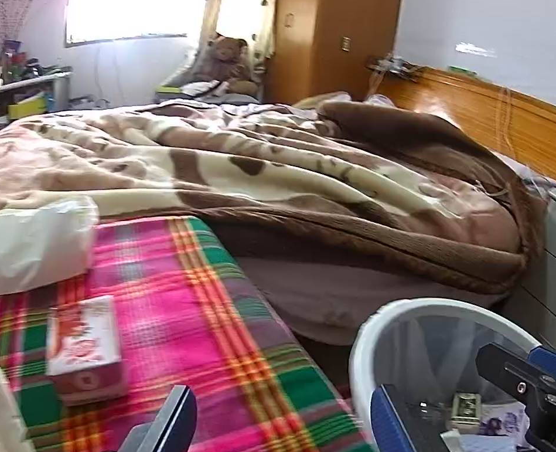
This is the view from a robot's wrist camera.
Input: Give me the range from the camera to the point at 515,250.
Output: 29.1 inches.
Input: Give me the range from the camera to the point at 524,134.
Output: 45.7 inches.
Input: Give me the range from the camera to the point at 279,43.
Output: 91.2 inches.
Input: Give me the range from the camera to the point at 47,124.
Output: 45.9 inches.
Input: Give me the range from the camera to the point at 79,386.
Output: 7.4 inches.
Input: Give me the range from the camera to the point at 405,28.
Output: 75.2 inches.
